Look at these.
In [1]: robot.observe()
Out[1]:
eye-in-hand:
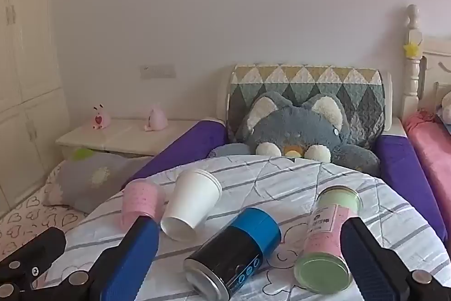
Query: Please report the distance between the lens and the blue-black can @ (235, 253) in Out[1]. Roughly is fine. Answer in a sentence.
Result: Measured from the camera, the blue-black can @ (235, 253) in Out[1] is 0.28 m away.
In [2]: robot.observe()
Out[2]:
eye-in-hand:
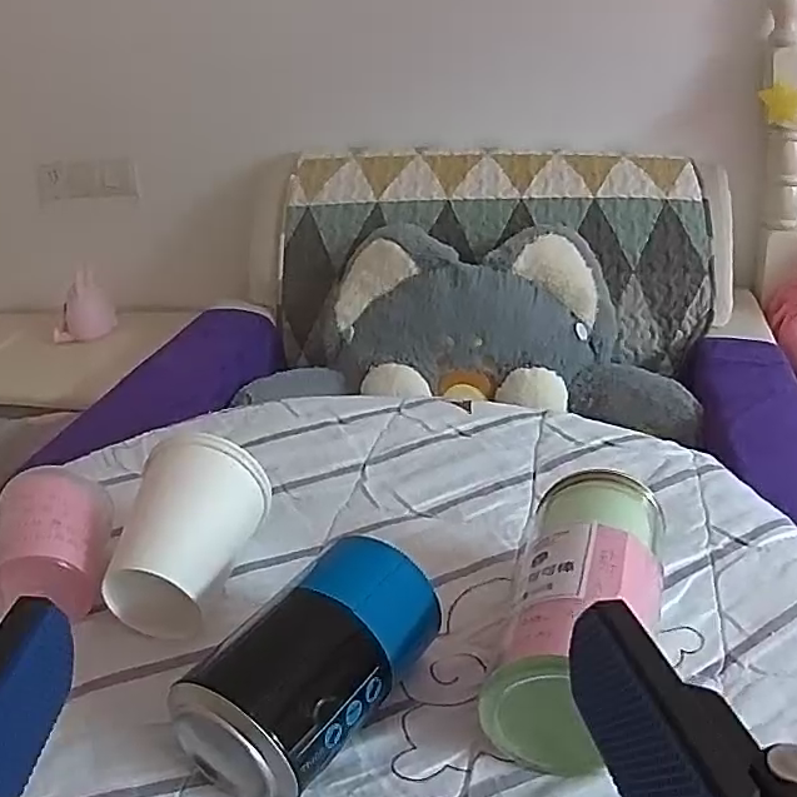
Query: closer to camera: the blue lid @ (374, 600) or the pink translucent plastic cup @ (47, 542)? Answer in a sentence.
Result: Between the blue lid @ (374, 600) and the pink translucent plastic cup @ (47, 542), the one closer to the camera is the blue lid.
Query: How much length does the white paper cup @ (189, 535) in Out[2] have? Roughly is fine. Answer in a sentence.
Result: Along its longest axis, the white paper cup @ (189, 535) in Out[2] measures 0.11 m.
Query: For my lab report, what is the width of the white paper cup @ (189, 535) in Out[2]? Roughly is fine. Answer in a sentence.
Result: To fit around the white paper cup @ (189, 535) in Out[2], the fingers should spread 0.06 m.
